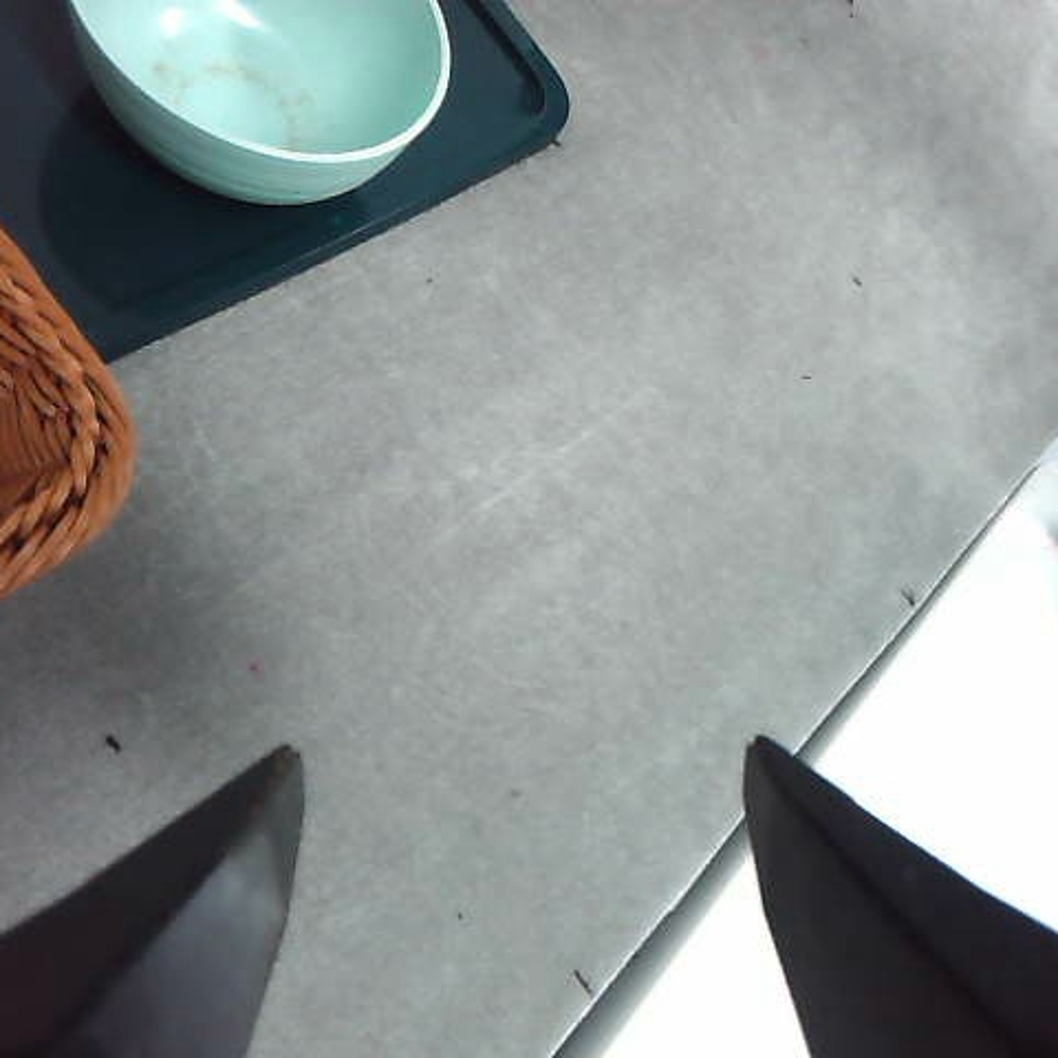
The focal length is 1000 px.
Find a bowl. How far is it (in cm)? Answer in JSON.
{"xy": [272, 100], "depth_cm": 37.1}
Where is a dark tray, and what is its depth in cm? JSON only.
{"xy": [468, 133], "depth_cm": 40.7}
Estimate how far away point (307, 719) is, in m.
0.304
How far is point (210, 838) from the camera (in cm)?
9.7
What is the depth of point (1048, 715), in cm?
44.7
